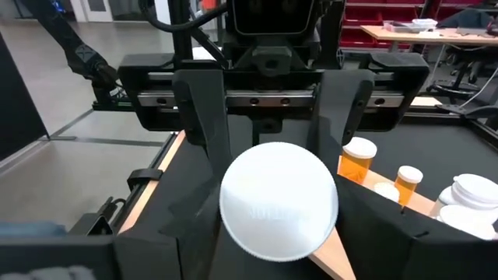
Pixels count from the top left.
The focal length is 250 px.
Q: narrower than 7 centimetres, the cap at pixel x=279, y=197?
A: yes
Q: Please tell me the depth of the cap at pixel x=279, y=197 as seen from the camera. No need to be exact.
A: 9 centimetres
